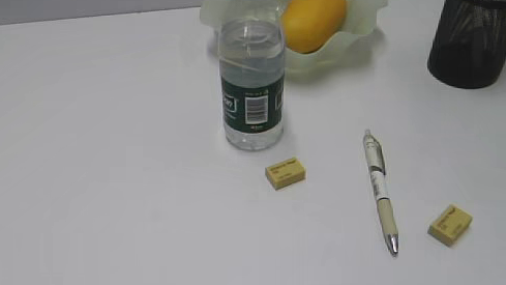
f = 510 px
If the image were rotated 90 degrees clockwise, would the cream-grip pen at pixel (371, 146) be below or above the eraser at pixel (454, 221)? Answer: above
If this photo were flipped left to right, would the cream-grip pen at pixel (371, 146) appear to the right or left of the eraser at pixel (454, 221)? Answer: right
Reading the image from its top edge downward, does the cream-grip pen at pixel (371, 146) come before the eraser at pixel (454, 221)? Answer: yes
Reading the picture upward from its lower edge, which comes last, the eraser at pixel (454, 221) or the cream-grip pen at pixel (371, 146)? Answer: the cream-grip pen
